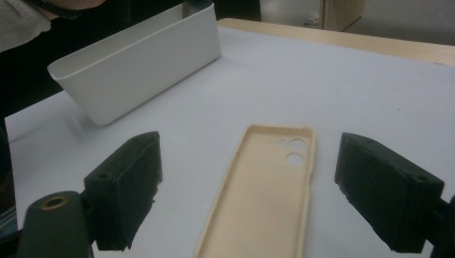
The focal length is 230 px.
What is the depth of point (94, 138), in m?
0.349
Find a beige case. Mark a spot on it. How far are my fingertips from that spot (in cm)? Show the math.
Where the fingertips would meet: at (245, 147), depth ≈ 11.2 cm
Beige case: at (254, 227), depth ≈ 19.9 cm
Forward = object depth − fingertip depth = 19.9 − 11.2 = 8.7 cm
Right of the fingertips ≈ 1.5 cm
Down from the fingertips ≈ 7.5 cm
Total distance = √(forward² + right² + down²) = √(8.7² + 1.5² + 7.5²) = 11.6 cm
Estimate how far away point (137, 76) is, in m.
0.360
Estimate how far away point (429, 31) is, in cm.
157.5
